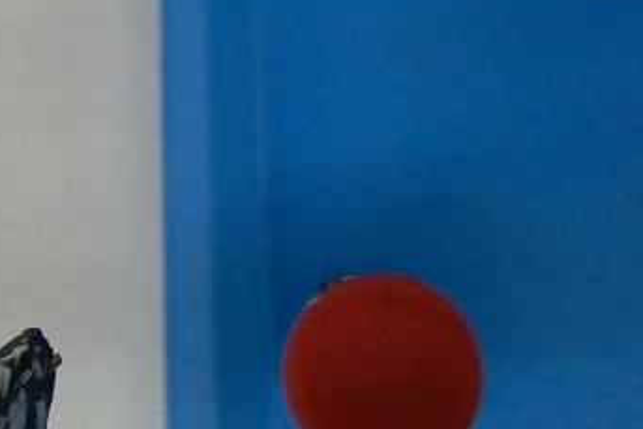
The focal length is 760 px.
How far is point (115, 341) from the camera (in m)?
0.224
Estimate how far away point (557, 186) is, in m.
0.222
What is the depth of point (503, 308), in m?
0.216
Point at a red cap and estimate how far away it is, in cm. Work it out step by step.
Position in the image: (381, 373)
Edge pixels: (282, 376), (482, 376)
Span in the image = 482 - 282 = 200 px
Real span: about 3.8 cm
Depth = focal length * real span / span in the image = 760 * 3.8 / 200 = 14.4 cm
